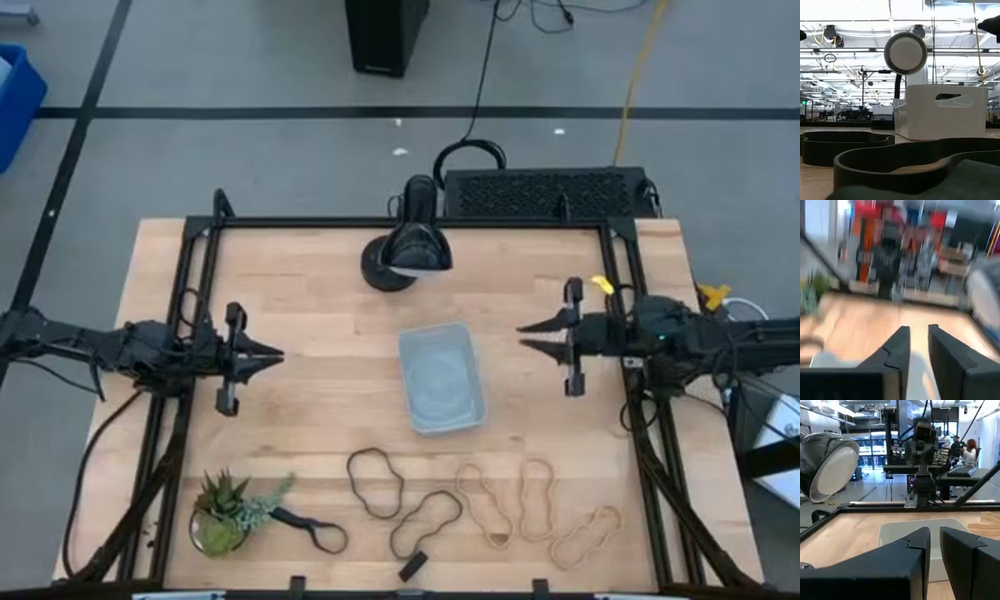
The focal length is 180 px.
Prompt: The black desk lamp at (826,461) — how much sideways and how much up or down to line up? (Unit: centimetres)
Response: left by 14.9 cm, up by 1.9 cm

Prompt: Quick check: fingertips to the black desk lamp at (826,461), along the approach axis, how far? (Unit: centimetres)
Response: roughly 18.3 cm

